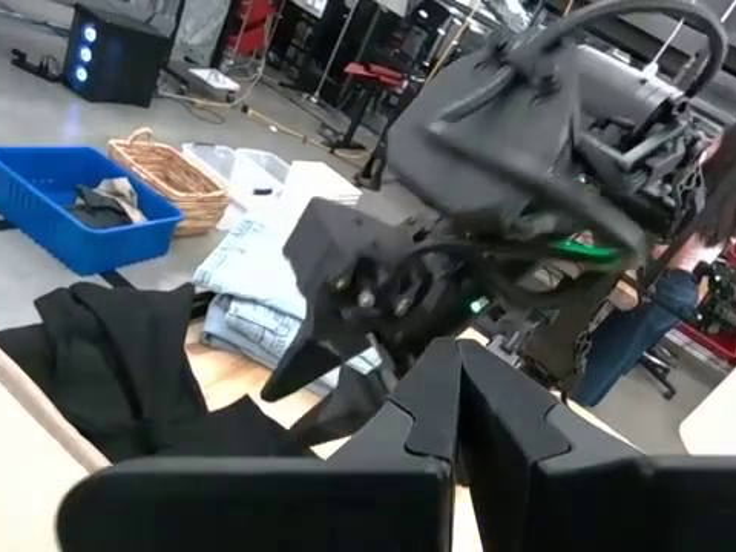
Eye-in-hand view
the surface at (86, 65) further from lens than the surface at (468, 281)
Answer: yes
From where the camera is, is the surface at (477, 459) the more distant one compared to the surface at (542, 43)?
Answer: no
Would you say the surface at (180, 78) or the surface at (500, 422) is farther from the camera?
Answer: surface at (180, 78)
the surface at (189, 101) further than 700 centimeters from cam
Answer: no
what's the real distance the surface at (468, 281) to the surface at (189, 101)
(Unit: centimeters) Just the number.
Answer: 377.9
